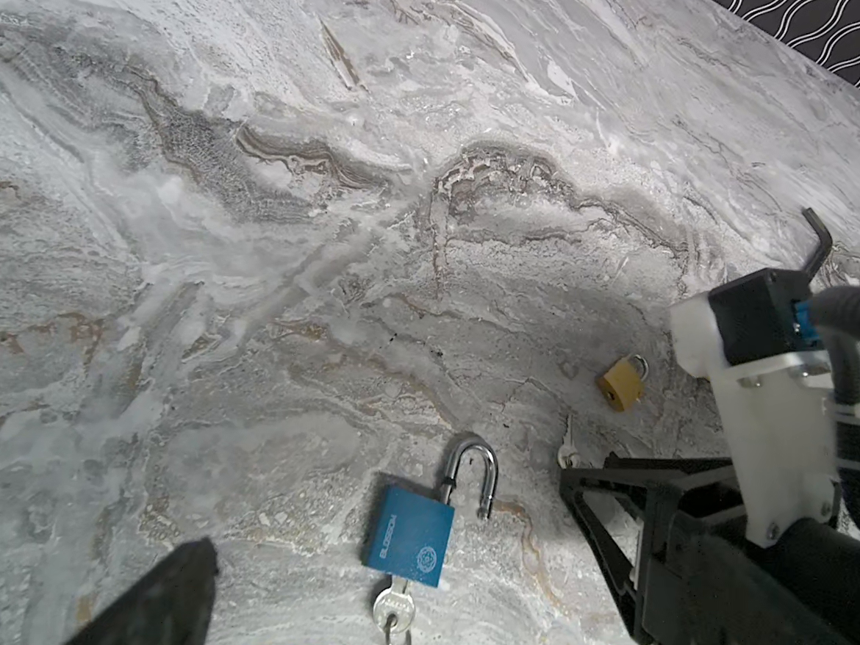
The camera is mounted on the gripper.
Operator: Which way does the sprung-open shackle slide in the picture if it's pulled toward the brass padlock, right or left? Answer in JSON.
Robot: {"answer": "right"}
Operator: If the brass padlock and the sprung-open shackle swapped places, which way would the sprung-open shackle have to move across the image, right or left? Answer in JSON.
Robot: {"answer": "right"}
